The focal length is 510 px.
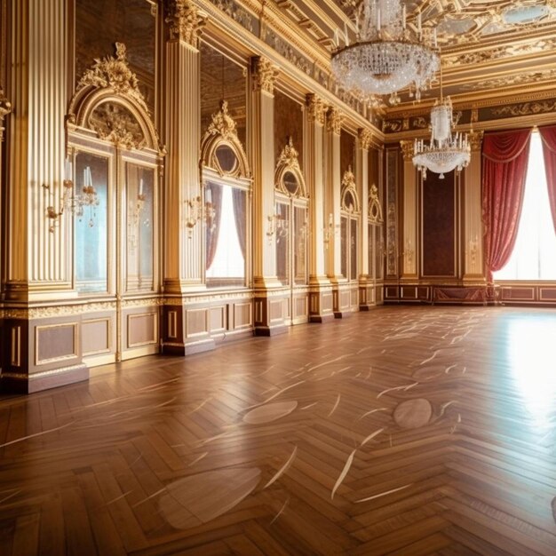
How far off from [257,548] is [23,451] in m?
1.60

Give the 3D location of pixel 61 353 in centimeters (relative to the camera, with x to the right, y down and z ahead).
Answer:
(-186, 65, 439)

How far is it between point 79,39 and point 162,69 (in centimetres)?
123

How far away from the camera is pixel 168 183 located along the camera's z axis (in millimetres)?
6043

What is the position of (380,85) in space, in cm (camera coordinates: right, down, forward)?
(119, -222, 589)

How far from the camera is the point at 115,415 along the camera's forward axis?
3418 mm

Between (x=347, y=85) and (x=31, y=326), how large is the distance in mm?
4483

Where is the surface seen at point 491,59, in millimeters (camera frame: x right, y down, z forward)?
(4511, -4623, 10773)

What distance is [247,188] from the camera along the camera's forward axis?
7.61 metres

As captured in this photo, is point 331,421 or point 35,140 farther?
point 35,140

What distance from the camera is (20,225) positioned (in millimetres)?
4227

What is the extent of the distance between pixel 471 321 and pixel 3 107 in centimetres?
801

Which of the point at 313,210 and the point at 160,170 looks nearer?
the point at 160,170

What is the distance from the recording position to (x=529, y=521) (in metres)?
1.96

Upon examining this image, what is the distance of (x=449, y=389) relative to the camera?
409 centimetres

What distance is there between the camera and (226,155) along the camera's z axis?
23.2 ft

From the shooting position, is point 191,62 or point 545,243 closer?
point 191,62

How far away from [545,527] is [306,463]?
1.07 m

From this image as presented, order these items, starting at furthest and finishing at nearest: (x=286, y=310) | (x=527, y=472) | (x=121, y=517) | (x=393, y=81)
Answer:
(x=286, y=310) → (x=393, y=81) → (x=527, y=472) → (x=121, y=517)

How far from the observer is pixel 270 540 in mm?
1834

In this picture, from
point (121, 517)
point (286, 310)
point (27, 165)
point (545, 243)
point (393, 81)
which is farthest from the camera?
point (545, 243)

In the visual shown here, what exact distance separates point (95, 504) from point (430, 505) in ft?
4.53

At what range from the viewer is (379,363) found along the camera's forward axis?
17.2ft
